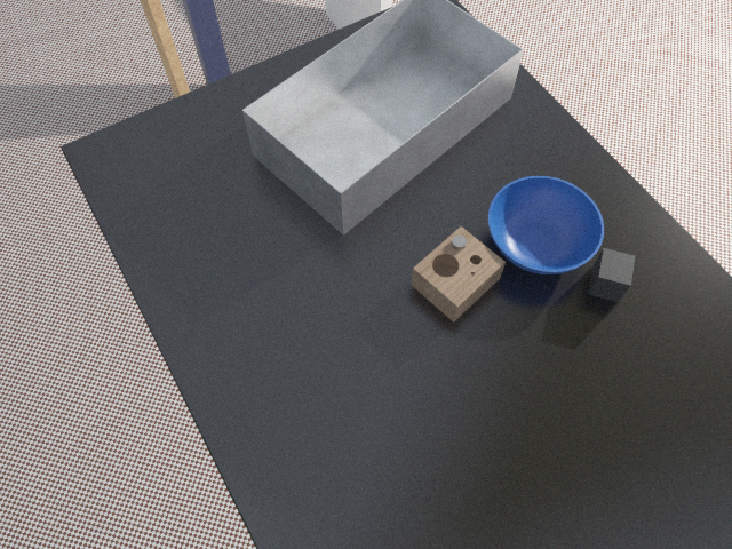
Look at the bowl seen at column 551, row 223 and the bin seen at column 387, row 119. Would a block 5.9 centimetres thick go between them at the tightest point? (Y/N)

Y.

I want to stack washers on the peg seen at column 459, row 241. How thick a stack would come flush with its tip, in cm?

Approximately 0.7 centimetres.

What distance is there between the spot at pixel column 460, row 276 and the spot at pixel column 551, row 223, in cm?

Approximately 17.4 centimetres.

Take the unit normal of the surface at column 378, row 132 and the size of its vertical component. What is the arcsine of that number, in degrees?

Approximately 90 deg.

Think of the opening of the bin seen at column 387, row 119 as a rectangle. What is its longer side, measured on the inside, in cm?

Approximately 34.9 centimetres.

